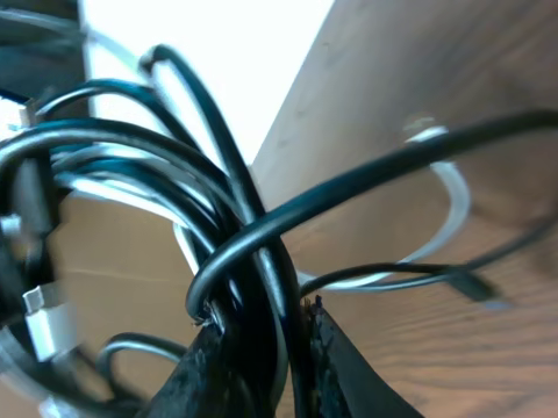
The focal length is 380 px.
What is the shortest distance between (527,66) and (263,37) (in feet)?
1.508

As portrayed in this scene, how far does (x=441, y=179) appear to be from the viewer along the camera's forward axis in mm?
278

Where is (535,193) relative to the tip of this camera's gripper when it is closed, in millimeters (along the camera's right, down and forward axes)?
(143, -43, 113)

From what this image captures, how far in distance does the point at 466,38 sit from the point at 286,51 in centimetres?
40.0

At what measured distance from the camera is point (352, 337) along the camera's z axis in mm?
353

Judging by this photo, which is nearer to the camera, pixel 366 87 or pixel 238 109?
pixel 366 87

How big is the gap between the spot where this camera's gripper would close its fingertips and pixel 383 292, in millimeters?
246

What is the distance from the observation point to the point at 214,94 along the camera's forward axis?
2.352 feet

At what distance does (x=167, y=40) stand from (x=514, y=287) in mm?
603

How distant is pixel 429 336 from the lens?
0.262m

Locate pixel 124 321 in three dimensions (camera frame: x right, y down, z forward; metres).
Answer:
(-0.388, 0.283, 0.929)

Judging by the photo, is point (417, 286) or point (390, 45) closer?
point (417, 286)

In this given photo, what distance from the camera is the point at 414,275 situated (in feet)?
0.938

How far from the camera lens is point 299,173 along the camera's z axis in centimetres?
56.6

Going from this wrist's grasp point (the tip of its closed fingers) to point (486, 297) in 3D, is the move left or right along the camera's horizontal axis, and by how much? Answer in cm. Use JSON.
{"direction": "right", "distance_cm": 12.6}

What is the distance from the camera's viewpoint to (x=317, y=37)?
0.591m

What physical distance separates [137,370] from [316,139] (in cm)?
72.6

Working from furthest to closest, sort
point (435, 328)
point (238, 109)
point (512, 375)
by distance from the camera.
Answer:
point (238, 109), point (435, 328), point (512, 375)

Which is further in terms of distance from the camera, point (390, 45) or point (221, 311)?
point (390, 45)

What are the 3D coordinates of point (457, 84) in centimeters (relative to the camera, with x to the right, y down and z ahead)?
(12.9, -9.0, 27.8)

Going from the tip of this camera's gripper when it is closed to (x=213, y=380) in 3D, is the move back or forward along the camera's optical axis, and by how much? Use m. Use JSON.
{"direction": "back", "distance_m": 0.026}

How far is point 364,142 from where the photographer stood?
0.393m

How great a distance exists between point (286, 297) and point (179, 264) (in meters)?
1.015

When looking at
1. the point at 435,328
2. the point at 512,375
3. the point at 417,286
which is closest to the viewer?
the point at 512,375

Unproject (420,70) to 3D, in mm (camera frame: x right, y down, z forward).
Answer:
(119, -117, 323)

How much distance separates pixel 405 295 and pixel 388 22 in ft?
0.899

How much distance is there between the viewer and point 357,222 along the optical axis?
381 millimetres
